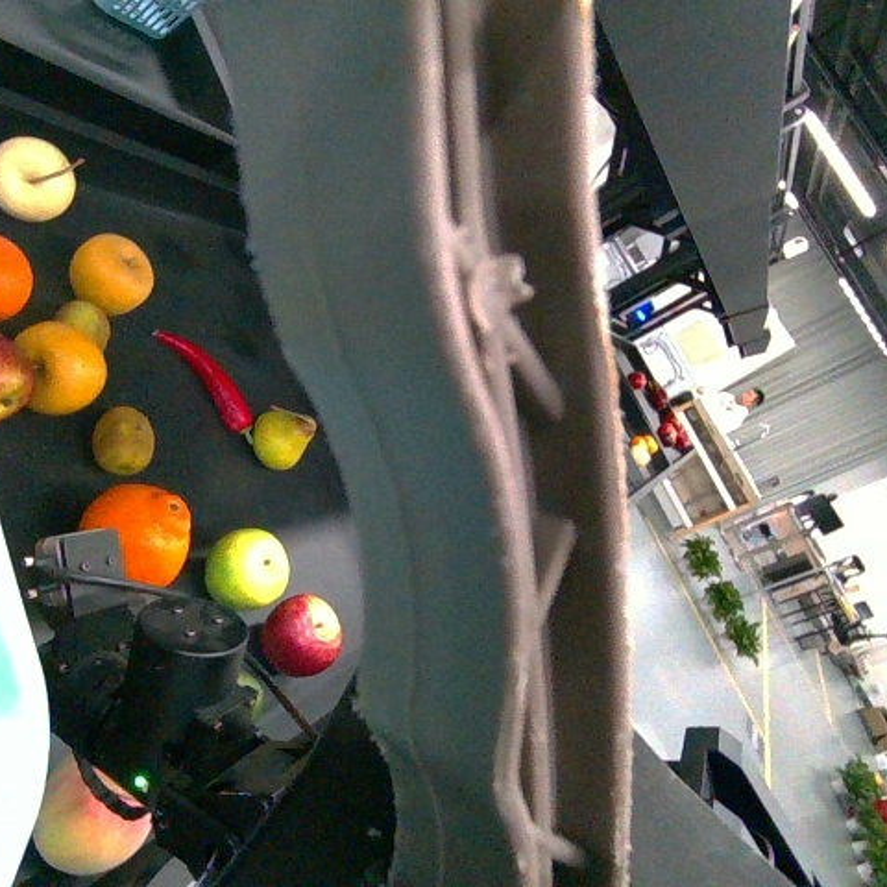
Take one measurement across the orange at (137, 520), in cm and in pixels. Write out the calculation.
Actual size: about 9.0 cm
Opposite edges: (107, 490), (182, 566)
Size in the image = sqrt((182 - 107)^2 + (566 - 490)^2) = 107 px
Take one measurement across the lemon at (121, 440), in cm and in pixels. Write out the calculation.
Actual size: about 5.4 cm
Opposite edges: (93, 440), (154, 440)
Size in the image = 154 - 93 = 61 px
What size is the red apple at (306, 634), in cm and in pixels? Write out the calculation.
Actual size: about 8.2 cm
Opposite edges: (261, 646), (340, 626)
Size in the image = sqrt((340 - 261)^2 + (646 - 626)^2) = 81 px
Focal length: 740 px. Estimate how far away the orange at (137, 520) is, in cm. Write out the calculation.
Distance = focal length * actual size / size in the image = 740 * 9.0 / 107 = 62.2 cm
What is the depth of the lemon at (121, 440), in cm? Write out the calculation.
Distance = focal length * actual size / size in the image = 740 * 5.4 / 61 = 65.5 cm
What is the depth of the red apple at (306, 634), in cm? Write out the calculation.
Distance = focal length * actual size / size in the image = 740 * 8.2 / 81 = 74.9 cm
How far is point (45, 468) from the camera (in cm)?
64.5
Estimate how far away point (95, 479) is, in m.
0.683
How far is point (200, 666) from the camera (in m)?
0.356
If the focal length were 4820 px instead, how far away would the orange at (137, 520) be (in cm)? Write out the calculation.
Distance = focal length * actual size / size in the image = 4820 * 9.0 / 107 = 405.4 cm
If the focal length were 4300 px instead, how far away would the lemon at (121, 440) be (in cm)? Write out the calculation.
Distance = focal length * actual size / size in the image = 4300 * 5.4 / 61 = 380.7 cm
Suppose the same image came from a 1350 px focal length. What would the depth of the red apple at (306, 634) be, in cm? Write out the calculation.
Distance = focal length * actual size / size in the image = 1350 * 8.2 / 81 = 136.7 cm
